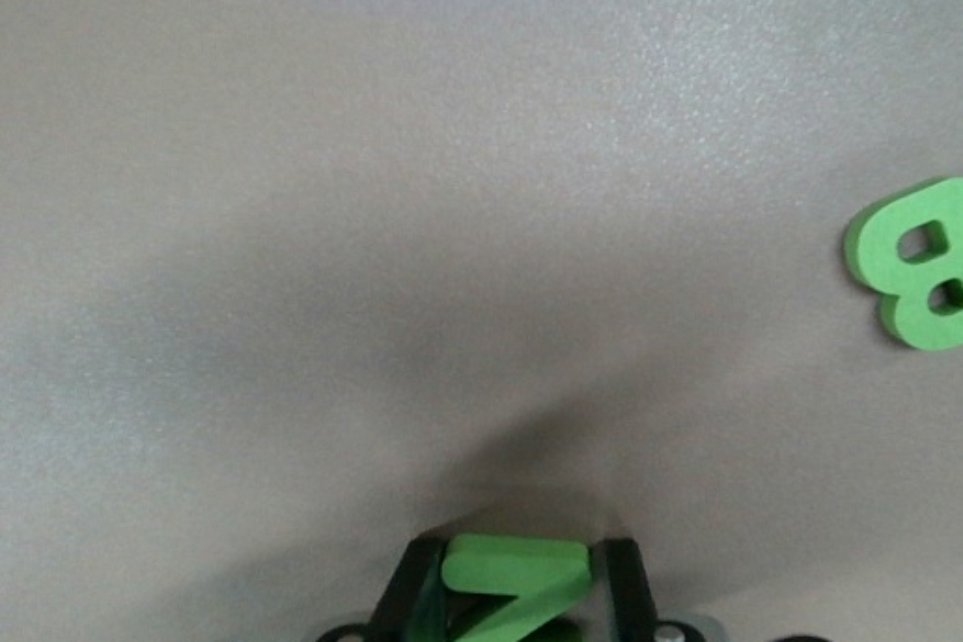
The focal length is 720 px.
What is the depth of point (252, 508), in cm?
15.4
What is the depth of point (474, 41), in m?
0.138
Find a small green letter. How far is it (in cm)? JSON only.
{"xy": [947, 295], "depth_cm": 14.2}
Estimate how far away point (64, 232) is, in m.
0.145
